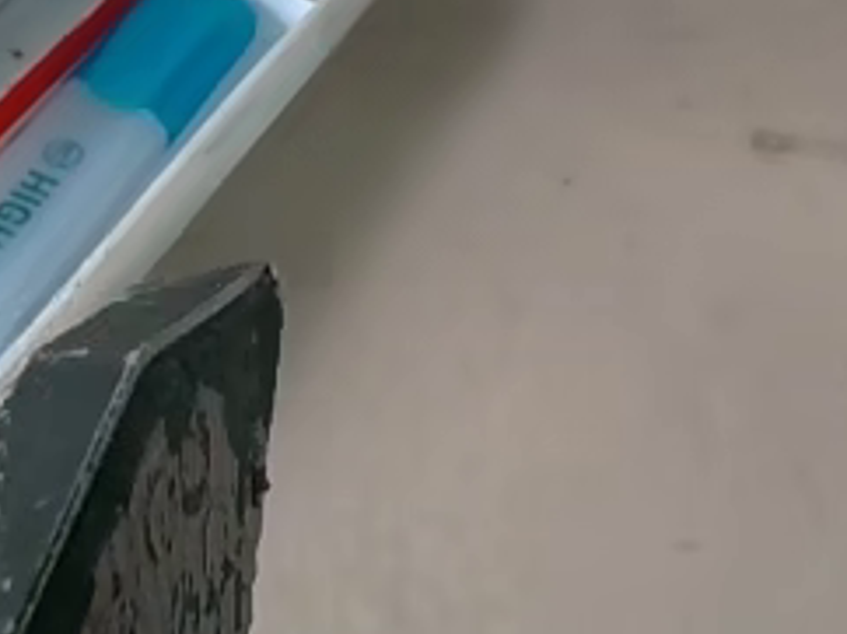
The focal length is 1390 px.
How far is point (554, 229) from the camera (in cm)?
28.1
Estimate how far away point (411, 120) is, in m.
0.289
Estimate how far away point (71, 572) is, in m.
0.064
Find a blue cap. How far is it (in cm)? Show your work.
Position in the image: (173, 54)
Edges: (128, 15), (219, 87)
Size in pixels = √((219 − 128)² + (87 − 15)²) = 116 px
Real size ≈ 2.4 cm
Depth = focal length × real size ÷ size in pixels = 1390 × 2.4 ÷ 116 = 28.8 cm
